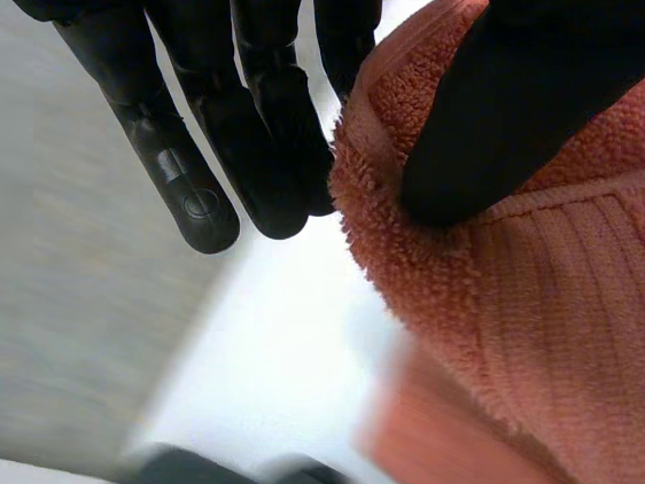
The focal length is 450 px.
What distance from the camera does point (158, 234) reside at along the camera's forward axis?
22.76 inches

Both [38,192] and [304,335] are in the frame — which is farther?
[38,192]

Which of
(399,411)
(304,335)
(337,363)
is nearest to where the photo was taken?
(399,411)

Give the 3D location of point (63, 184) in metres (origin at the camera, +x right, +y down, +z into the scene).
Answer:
(-0.299, -0.067, 0.522)

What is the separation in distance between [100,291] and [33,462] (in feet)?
0.751

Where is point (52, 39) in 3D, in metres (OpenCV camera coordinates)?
(-0.296, -0.222, 0.493)

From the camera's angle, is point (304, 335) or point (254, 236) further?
point (254, 236)

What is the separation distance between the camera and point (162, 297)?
59.3 cm

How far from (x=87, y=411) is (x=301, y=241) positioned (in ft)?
1.218

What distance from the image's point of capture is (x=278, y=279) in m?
0.471

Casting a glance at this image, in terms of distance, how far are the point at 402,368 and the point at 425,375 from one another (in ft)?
0.064

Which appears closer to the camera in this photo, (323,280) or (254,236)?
(323,280)

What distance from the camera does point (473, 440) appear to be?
0.212m

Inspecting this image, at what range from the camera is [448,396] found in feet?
0.776

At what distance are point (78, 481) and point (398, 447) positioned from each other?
500 mm

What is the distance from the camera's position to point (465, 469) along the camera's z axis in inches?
8.18

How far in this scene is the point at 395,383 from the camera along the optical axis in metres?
0.270

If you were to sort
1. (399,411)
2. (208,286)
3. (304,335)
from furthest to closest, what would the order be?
(208,286) → (304,335) → (399,411)

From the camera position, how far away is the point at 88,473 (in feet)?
1.930

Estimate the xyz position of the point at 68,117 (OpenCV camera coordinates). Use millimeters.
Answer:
(-289, -142, 512)

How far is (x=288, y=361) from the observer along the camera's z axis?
1.237 ft

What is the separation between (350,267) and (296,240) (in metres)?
0.123

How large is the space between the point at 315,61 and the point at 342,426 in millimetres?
501
